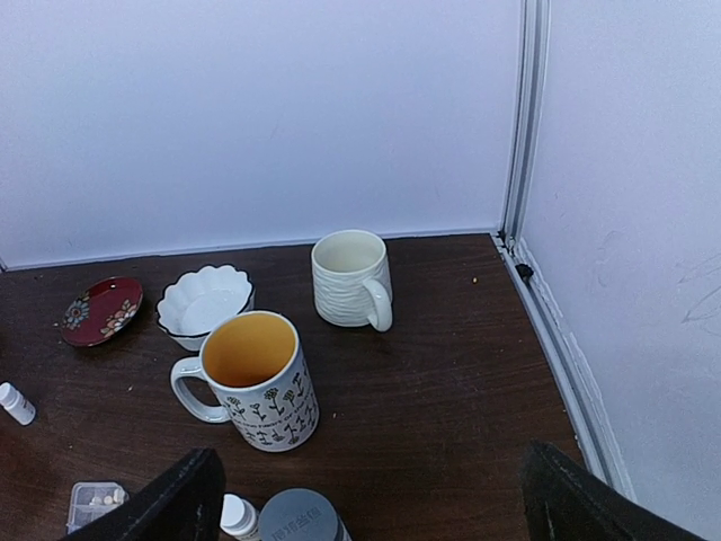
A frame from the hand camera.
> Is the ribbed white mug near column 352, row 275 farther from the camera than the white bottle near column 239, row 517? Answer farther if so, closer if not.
farther
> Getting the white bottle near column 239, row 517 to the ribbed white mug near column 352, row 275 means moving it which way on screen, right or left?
right
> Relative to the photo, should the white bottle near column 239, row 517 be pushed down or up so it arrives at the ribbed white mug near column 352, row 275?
up
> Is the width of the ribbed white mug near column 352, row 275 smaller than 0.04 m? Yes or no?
no
